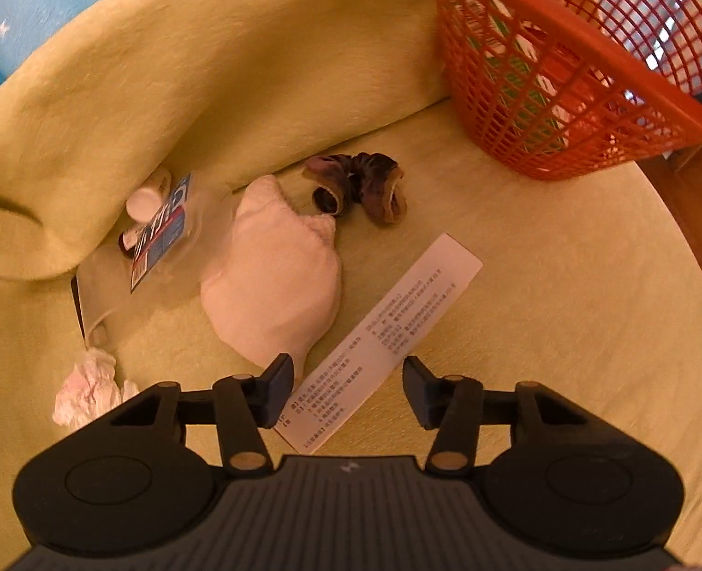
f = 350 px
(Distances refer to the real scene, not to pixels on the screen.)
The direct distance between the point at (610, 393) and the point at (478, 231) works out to 126 millimeters.
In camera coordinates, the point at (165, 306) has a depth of 196 millimeters.
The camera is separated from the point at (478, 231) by 190 millimeters.
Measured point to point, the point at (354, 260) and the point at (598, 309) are 151 millimeters apart.
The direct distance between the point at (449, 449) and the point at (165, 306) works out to 192 millimeters.
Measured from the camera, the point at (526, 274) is 178 millimeters away.
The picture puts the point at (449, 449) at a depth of 63 millimeters.
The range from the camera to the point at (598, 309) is 168 millimeters.
